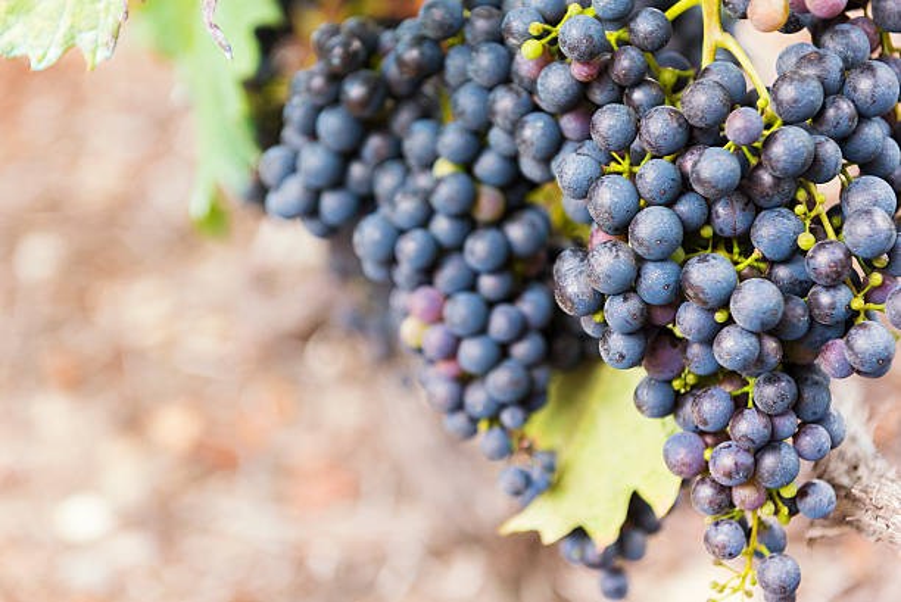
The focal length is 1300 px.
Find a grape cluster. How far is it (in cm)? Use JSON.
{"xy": [331, 133], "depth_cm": 36.5}
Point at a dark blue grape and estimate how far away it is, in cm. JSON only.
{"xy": [576, 283], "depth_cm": 29.3}
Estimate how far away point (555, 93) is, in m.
0.302
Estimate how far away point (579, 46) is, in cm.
29.0
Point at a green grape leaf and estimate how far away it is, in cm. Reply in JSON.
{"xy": [596, 457], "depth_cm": 36.4}
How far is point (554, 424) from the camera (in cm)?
38.1
